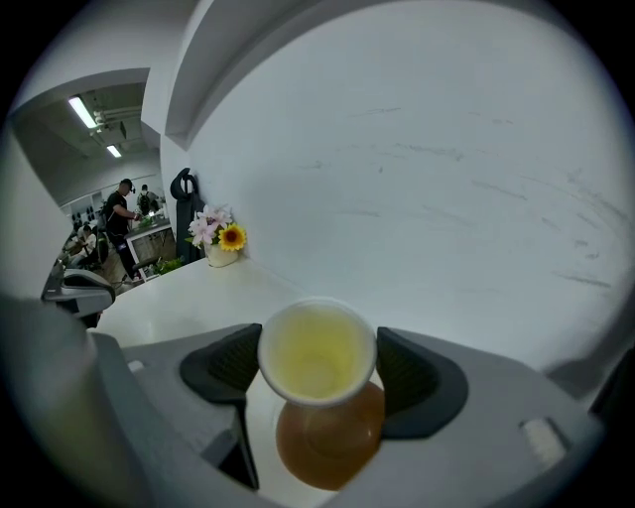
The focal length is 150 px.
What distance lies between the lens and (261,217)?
1.240 ft

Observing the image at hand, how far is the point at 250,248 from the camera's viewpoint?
475mm

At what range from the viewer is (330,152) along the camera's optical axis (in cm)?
20.5

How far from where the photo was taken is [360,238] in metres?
0.226

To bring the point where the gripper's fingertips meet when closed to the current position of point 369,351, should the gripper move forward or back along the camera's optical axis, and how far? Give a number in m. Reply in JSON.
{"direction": "back", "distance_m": 0.025}

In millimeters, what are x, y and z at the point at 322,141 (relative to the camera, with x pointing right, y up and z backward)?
(7, 176, -205)

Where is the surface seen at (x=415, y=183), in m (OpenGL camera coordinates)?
(0.117, 0.085, -0.154)

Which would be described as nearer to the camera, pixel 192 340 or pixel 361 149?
pixel 192 340

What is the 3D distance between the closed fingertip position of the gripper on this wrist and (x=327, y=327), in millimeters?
18

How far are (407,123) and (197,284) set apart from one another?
1.877 ft

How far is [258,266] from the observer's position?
455 millimetres

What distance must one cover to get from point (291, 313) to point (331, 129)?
9.78 inches

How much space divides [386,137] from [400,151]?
26 millimetres

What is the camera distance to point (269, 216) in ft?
1.158

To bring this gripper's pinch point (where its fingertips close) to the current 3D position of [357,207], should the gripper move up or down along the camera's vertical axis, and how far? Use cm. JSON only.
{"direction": "up", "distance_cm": 11.9}

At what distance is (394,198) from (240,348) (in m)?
0.214

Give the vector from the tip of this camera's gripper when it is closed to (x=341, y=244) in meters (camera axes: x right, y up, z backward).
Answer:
(0.046, 0.067, -0.144)

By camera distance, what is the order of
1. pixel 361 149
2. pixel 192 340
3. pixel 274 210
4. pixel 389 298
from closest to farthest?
pixel 192 340 < pixel 361 149 < pixel 389 298 < pixel 274 210

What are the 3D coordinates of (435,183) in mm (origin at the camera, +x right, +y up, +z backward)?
(135, 81, -139)

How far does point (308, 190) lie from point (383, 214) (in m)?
0.139

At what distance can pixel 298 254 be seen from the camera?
0.330 meters

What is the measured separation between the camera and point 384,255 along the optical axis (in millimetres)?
210

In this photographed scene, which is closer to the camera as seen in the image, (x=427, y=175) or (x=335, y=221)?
(x=427, y=175)

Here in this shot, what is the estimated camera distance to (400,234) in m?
0.186

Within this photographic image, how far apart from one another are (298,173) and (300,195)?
43 mm

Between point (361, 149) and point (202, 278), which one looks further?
point (202, 278)

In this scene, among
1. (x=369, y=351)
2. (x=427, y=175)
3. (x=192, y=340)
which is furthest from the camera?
(x=427, y=175)
